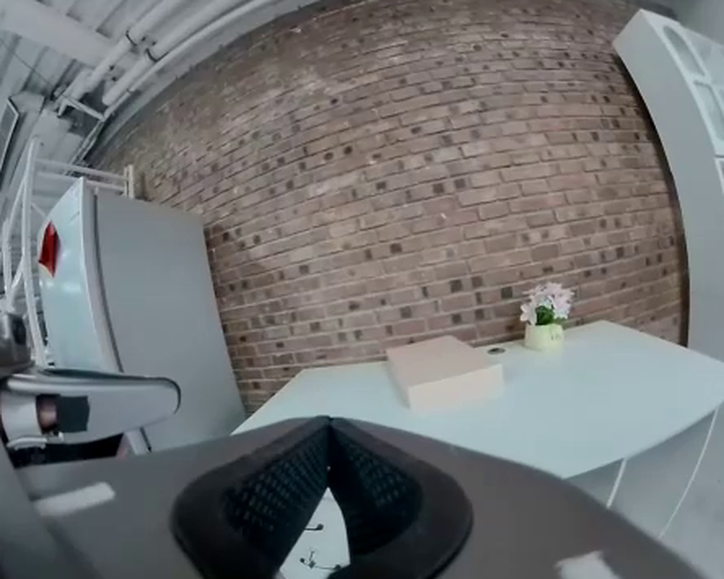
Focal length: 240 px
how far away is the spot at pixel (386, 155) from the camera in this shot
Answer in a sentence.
The spot at pixel (386, 155) lies at roughly 0.853 m from the camera.

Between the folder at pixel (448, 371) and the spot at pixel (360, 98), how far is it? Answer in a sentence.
The segment joining the spot at pixel (360, 98) and the folder at pixel (448, 371) has a length of 1.016 m.

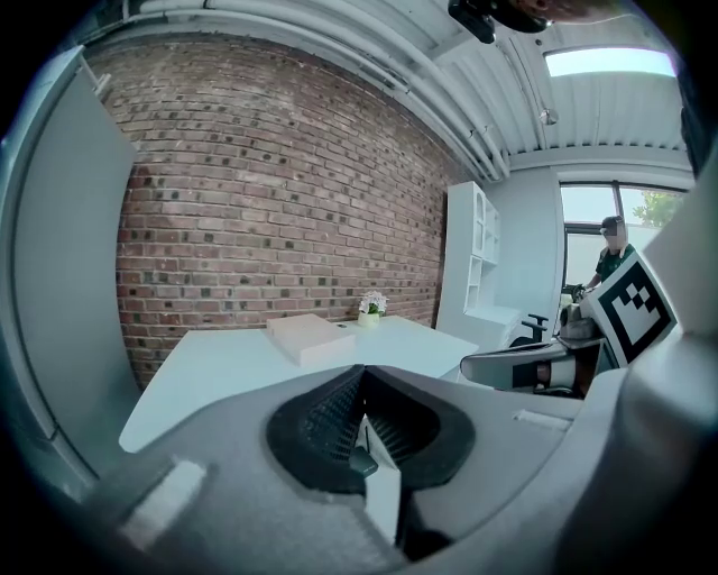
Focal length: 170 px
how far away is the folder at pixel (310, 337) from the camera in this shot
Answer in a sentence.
The folder at pixel (310, 337) lies at roughly 0.567 m from the camera.

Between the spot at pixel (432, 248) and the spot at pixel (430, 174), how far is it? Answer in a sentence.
The segment joining the spot at pixel (430, 174) and the spot at pixel (432, 248) has a length of 0.678 m.

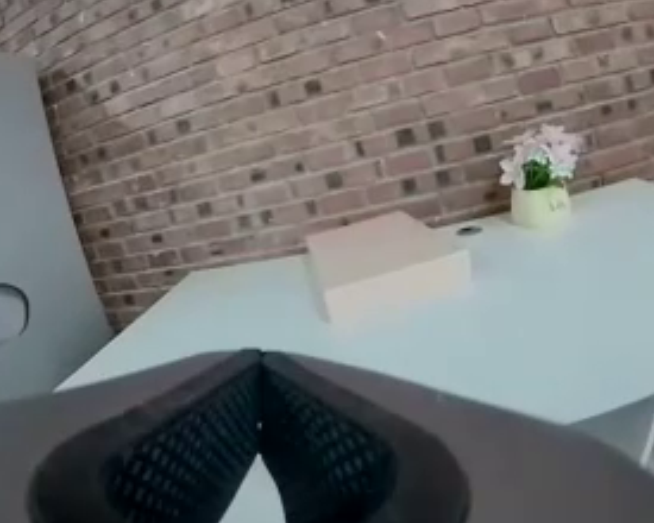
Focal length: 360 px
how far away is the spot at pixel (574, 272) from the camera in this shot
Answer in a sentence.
The spot at pixel (574, 272) lies at roughly 0.526 m from the camera.

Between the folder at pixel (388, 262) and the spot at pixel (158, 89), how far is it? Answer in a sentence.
The segment joining the spot at pixel (158, 89) and the folder at pixel (388, 262) has a length of 0.733 m.

